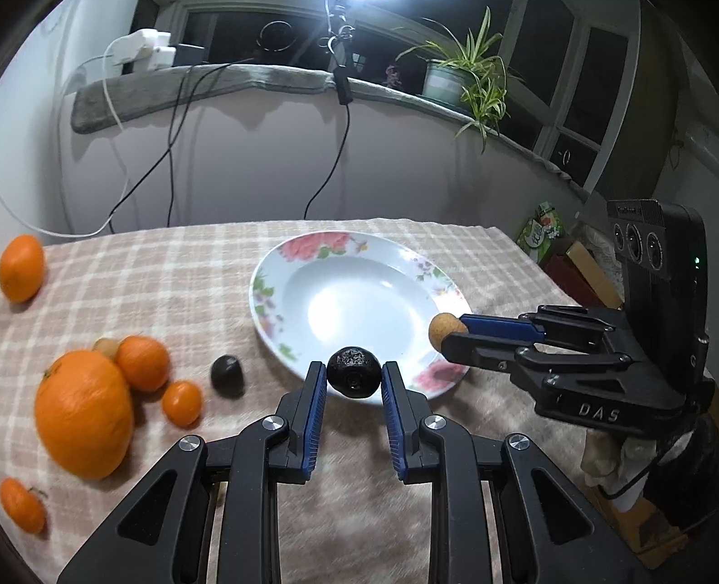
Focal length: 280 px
Query: what is distance of the mandarin at (x=142, y=362) to the camera
Give it in cm.
Result: 12.4 cm
Query: Verify: the tiny orange fruit at (x=182, y=403) has smaller depth from the camera than the white flowered plate at (x=360, y=251).
Result: Yes
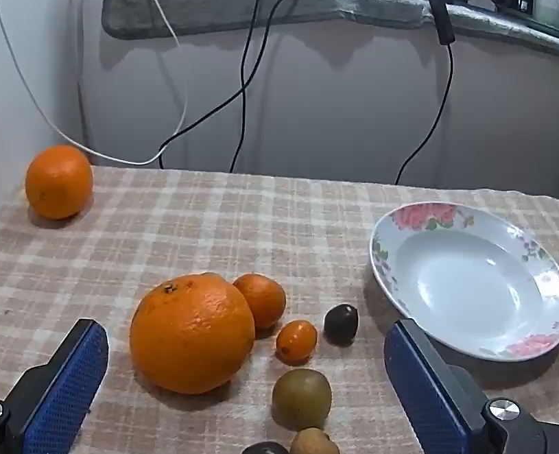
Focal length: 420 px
Query: what is distance of the greenish-brown fruit at (x=300, y=399) to the camera
Give it in cm.
Result: 21.4 cm
Query: Verify: point (x=419, y=375) has smaller depth from the camera than the dark round fruit at (x=341, y=323).
Result: Yes
